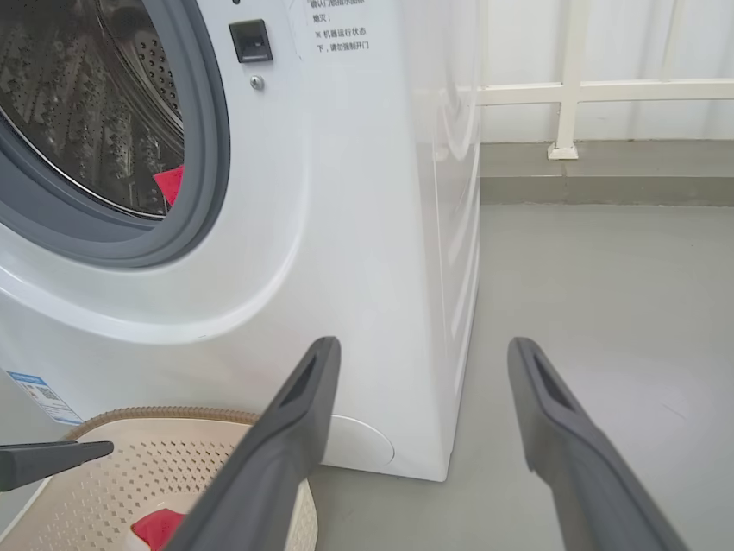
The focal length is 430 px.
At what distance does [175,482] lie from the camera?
0.51 metres

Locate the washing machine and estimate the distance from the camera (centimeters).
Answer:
[377,231], 27.6 centimeters

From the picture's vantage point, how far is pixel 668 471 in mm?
428

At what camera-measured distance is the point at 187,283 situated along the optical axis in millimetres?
391

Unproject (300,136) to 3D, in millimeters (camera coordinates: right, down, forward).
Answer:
(-41, -87, 267)

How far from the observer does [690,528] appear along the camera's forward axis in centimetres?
38.1

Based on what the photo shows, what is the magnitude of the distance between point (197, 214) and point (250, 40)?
0.460 ft

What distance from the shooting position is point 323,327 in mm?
347

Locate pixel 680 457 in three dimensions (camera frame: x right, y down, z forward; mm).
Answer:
(356, 207, 438)

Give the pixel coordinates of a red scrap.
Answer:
(170, 184)

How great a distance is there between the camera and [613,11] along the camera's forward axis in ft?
2.74

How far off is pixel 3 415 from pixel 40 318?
39.2 cm

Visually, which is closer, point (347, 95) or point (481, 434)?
point (347, 95)

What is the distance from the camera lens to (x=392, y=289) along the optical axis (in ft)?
0.99

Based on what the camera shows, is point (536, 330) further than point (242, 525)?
Yes

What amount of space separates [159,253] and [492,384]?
430mm

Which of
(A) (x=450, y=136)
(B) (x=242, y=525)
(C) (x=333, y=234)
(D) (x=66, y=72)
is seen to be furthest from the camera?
(D) (x=66, y=72)

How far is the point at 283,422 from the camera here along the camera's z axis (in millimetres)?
75

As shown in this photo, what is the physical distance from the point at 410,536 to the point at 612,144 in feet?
3.35
